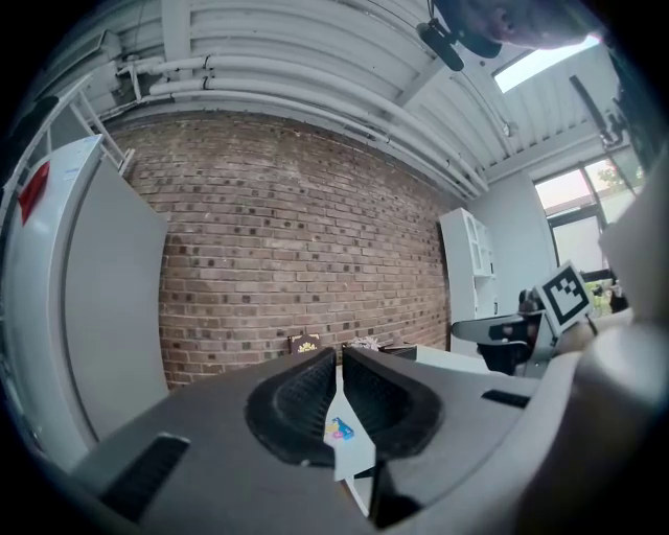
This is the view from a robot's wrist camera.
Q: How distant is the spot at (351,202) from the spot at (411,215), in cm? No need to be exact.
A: Close to 65 cm.
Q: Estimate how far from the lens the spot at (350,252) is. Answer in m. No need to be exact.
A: It's about 1.00 m away.
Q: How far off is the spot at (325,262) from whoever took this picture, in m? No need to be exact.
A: Roughly 0.92 m.
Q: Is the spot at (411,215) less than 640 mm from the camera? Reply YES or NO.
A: NO
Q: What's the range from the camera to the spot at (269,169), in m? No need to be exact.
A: Roughly 0.86 m from the viewpoint.
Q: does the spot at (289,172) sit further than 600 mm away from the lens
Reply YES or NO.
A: YES
